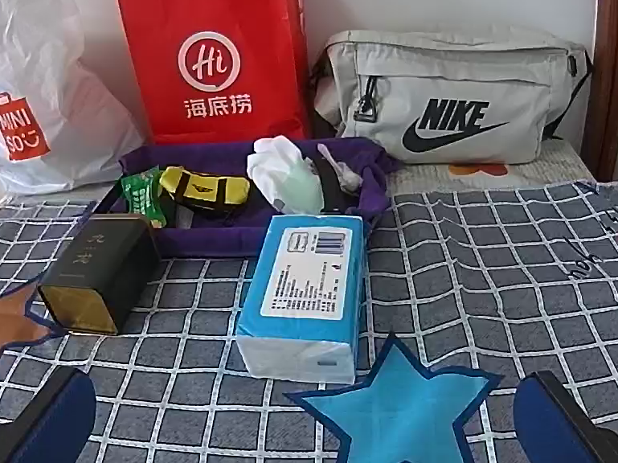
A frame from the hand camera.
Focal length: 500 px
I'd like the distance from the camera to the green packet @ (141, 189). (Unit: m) 0.610
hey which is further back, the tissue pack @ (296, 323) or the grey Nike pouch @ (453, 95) grey Nike pouch
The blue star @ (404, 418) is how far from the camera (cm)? 34.8
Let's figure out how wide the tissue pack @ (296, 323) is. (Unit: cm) 9.1
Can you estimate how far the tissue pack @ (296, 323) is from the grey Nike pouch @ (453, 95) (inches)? 15.5
